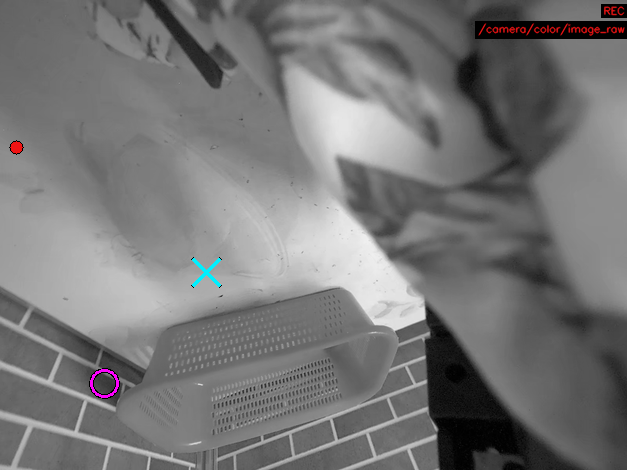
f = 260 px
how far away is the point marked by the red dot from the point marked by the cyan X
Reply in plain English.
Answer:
It comes to 208 millimetres.
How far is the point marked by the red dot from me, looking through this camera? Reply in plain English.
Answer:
It's roughly 199 millimetres from the lens.
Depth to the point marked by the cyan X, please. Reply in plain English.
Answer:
It's roughly 339 millimetres from the lens.
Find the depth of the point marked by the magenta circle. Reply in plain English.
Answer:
I'd say 401 millimetres.
